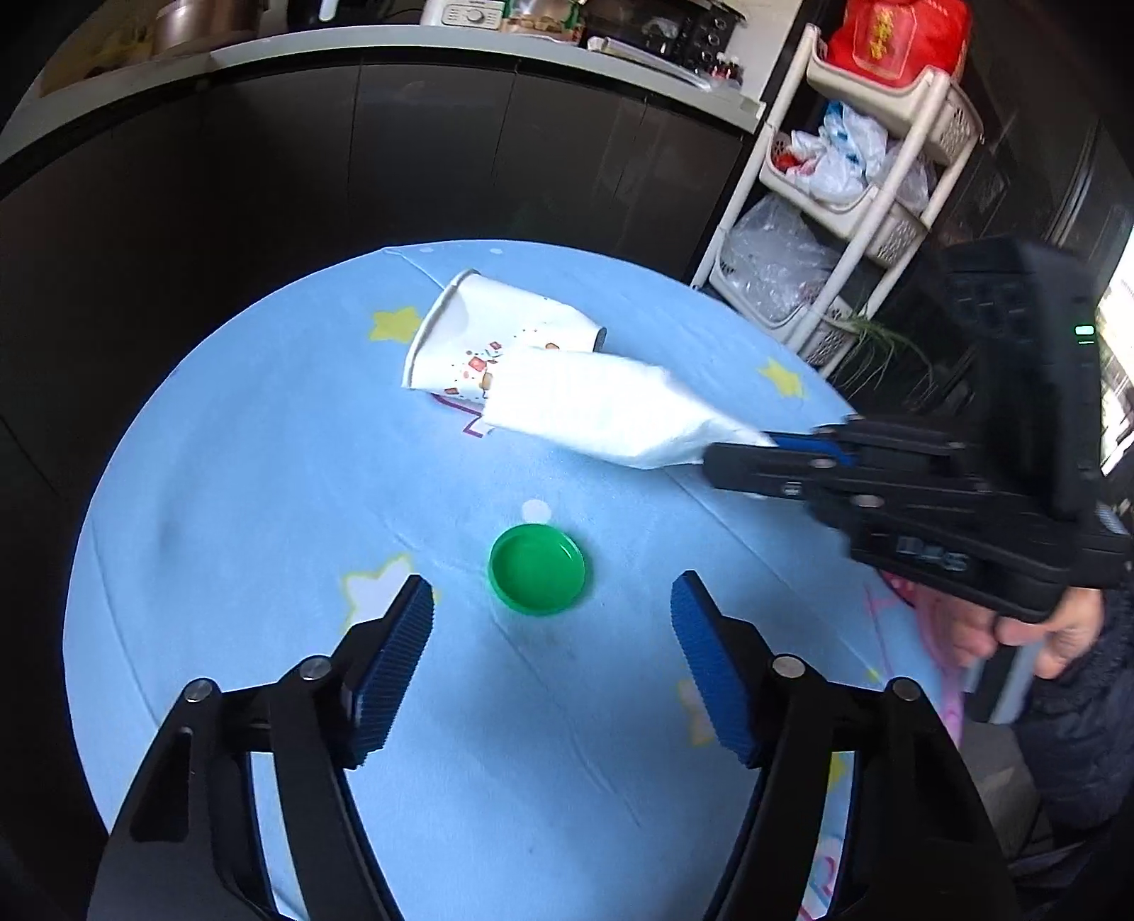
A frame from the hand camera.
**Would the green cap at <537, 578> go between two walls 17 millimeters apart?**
No

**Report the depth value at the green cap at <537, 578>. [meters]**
Approx. 0.167 meters

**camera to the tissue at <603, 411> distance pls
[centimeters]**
Approx. 15.8 centimeters

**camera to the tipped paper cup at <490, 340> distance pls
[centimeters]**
Approx. 19.0 centimeters

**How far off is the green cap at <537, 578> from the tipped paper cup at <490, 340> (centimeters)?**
Approx. 10.7 centimeters

